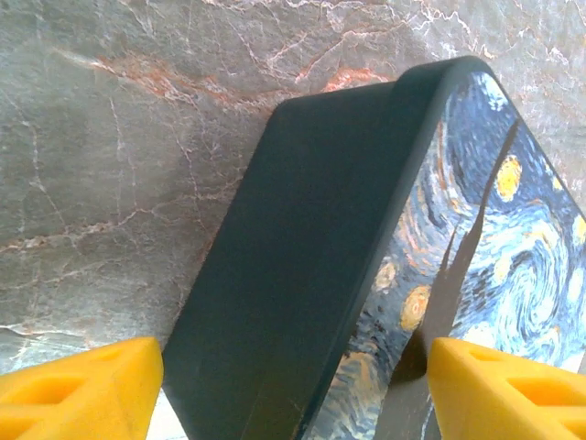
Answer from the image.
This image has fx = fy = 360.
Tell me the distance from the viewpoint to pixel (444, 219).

Around 3.4 in.

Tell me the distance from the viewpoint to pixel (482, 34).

Around 8.3 in.

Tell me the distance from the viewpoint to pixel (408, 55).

Around 7.0 in.

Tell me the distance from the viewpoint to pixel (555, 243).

Around 5.1 in.

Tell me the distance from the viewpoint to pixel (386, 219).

Around 3.0 in.

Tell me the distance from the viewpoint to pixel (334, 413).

Around 3.0 in.

